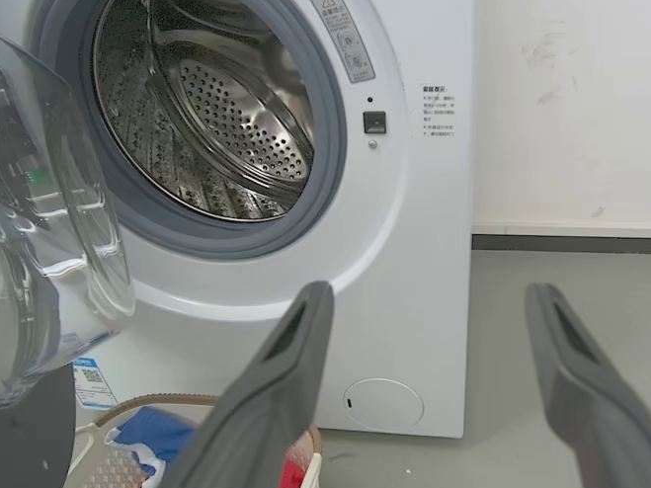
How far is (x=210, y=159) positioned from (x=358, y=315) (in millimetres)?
499

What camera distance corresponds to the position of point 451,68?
1.389 feet

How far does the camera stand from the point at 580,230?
1049 mm

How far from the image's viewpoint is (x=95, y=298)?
371 millimetres

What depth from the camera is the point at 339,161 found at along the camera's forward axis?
0.52 metres

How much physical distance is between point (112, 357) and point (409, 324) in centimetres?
43.4

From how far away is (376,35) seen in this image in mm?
445

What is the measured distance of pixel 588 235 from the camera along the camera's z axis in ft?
3.43

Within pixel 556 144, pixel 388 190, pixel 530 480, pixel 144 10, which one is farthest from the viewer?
pixel 556 144

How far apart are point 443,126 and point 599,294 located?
701mm

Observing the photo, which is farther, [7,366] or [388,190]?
[388,190]

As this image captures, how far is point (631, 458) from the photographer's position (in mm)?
63

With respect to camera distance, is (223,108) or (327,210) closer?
(327,210)

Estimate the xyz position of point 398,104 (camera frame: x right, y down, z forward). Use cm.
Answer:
(6.9, -13.3, 46.8)

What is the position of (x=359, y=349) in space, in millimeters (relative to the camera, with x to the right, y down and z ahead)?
(41, 134, 621)

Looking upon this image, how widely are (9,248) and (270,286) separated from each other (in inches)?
12.65

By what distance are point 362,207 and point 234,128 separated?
0.48 metres

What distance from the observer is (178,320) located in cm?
67.3

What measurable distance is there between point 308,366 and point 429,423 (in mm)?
630

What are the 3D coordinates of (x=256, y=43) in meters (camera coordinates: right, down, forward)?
(-0.112, -0.332, 0.865)

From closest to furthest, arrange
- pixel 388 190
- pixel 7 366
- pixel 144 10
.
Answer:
pixel 7 366, pixel 388 190, pixel 144 10

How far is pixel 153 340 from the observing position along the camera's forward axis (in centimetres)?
70.7

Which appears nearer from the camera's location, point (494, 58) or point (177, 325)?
point (177, 325)
